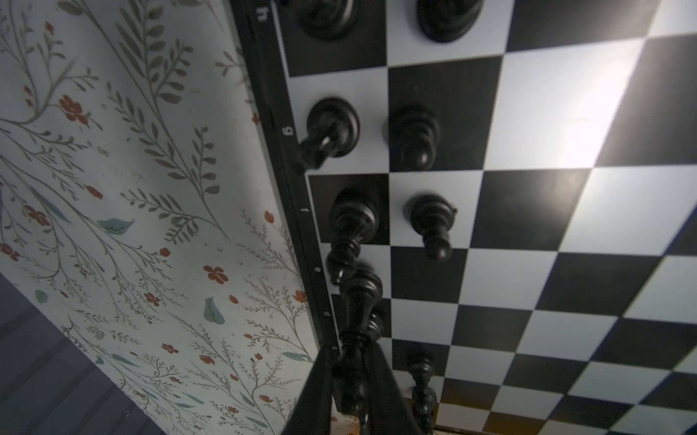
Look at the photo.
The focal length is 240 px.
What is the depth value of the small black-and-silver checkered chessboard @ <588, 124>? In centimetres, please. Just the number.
7.1
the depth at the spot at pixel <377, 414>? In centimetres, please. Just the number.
6.3
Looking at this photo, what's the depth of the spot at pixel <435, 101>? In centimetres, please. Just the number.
7.5
